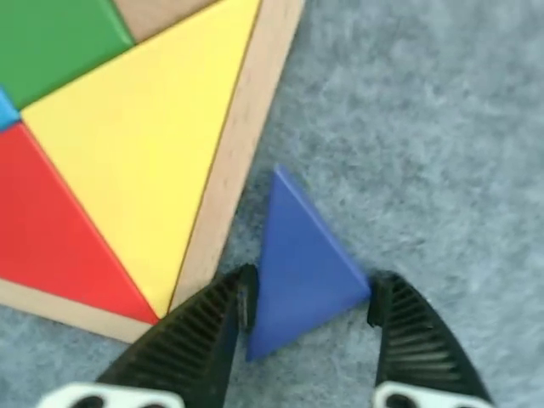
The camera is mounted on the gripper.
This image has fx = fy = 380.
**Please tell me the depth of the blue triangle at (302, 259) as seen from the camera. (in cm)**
11.1 cm

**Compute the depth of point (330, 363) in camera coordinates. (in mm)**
131 mm

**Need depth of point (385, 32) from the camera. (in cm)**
9.6 cm

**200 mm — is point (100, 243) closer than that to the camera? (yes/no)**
yes

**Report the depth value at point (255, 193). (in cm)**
11.2 cm

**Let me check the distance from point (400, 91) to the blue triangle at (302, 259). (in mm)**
53 mm

